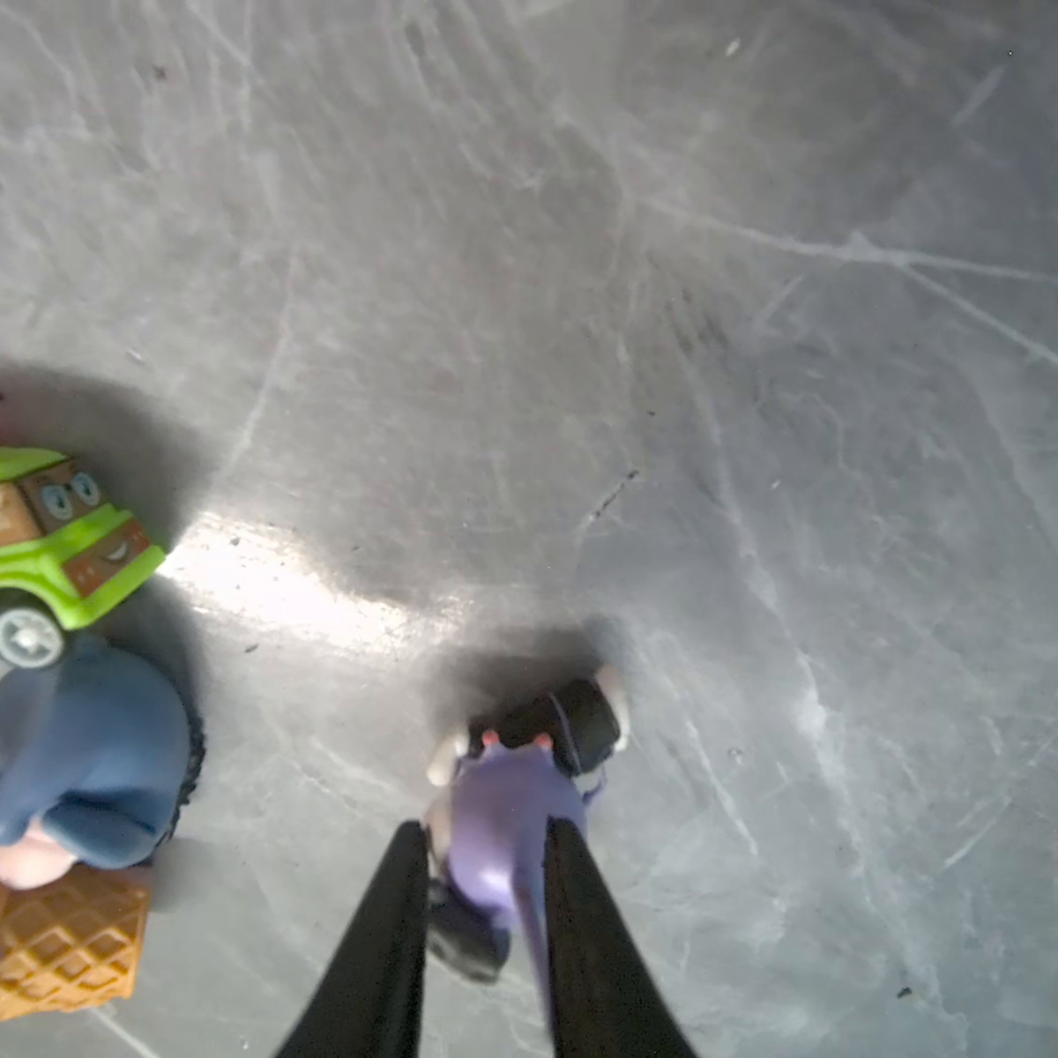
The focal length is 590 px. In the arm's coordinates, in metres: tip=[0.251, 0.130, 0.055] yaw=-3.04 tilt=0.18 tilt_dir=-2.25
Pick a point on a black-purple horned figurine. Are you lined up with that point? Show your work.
Black-purple horned figurine: at (505, 795)
Spot straight below the gripper: (477, 756)
Gap right in the picture ≈ 0.006 m
Gap up in the picture ≈ -0.005 m
Picture right, in the arm's axes = (cos(yaw), sin(yaw)) = (cos(-3.04), sin(-3.04)) = (-0.995, -0.101)
Picture up, in the arm's axes = (-sin(yaw), cos(yaw)) = (0.101, -0.995)
Move = gap right × picture right + gap up × picture up = 0.006 × (-0.995, -0.101) + (-0.005) × (0.101, -0.995) = (-0.006, 0.004) m
Goal = tip + move = (0.251, 0.130) + (-0.006, 0.004) = (0.245, 0.134) m
Distance to move = √((-0.006)² + 0.004²) = 0.007 m
Lined up (within 0.02 m)? 0.007 < 0.02, so yes
